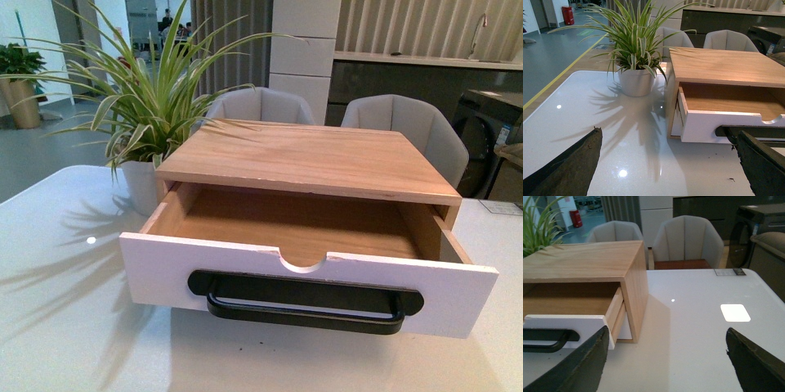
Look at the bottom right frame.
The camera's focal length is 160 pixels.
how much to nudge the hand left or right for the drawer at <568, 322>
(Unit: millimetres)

149 millimetres to the left.

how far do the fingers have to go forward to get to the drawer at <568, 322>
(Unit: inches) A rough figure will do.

5 inches.

